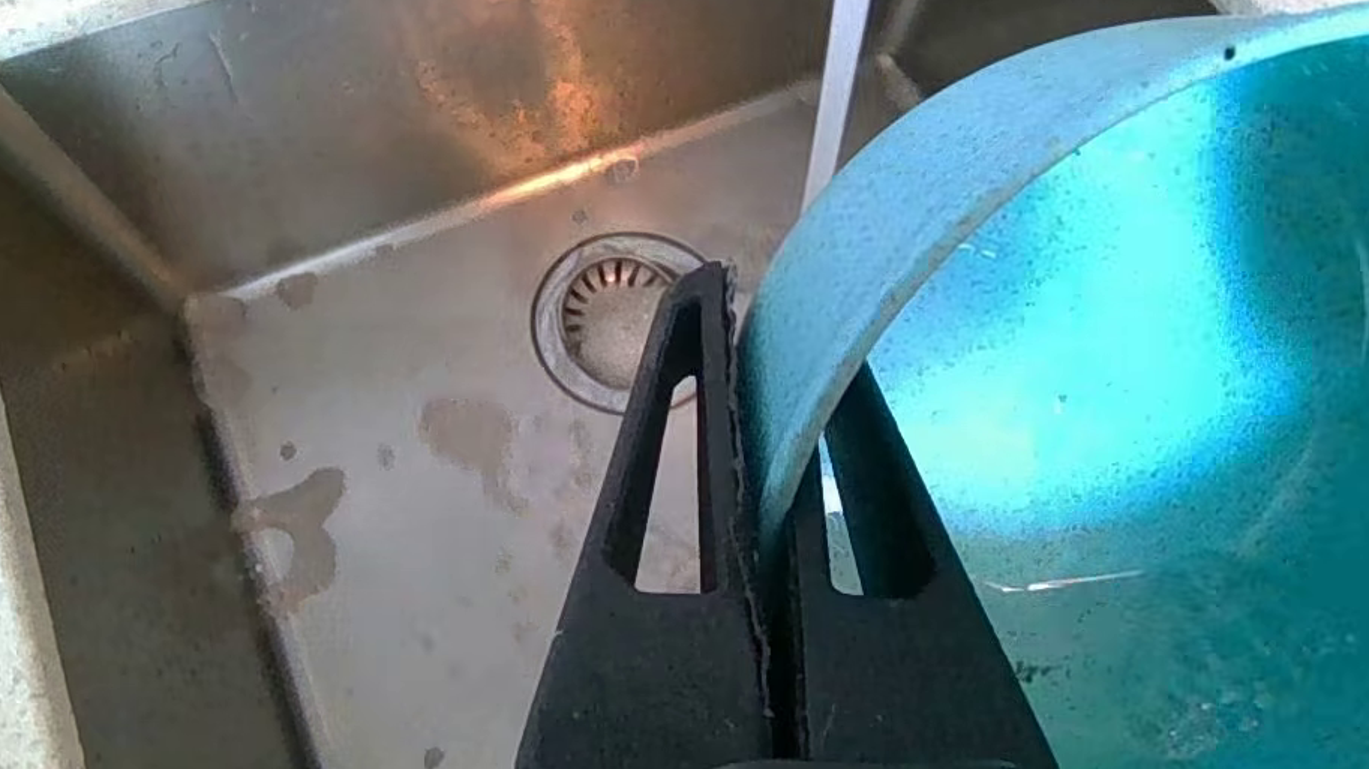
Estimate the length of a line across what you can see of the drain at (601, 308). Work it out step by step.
Physical size ≈ 10.5 cm
Edges: (561, 386), (640, 234)
Size in pixels = √((640 − 561)² + (386 − 234)²) = 171 px
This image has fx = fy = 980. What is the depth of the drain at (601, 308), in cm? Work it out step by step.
Depth = focal length × physical size ÷ size in pixels = 980 × 10.5 ÷ 171 = 60.2 cm
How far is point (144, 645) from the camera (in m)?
0.341
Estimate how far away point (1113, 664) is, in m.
0.150
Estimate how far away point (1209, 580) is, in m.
0.153
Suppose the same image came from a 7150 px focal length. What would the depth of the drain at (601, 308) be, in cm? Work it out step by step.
Depth = focal length × physical size ÷ size in pixels = 7150 × 10.5 ÷ 171 = 439.0 cm
